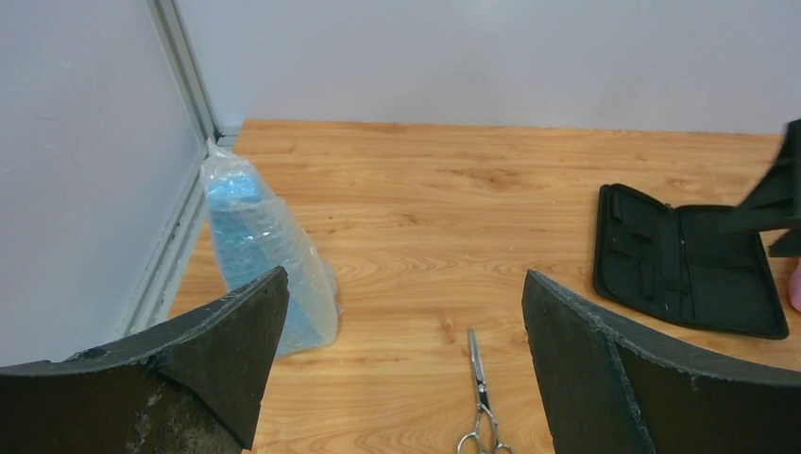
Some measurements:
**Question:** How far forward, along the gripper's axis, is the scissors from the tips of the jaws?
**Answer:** 3.6 cm

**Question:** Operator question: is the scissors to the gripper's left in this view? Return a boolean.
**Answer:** False

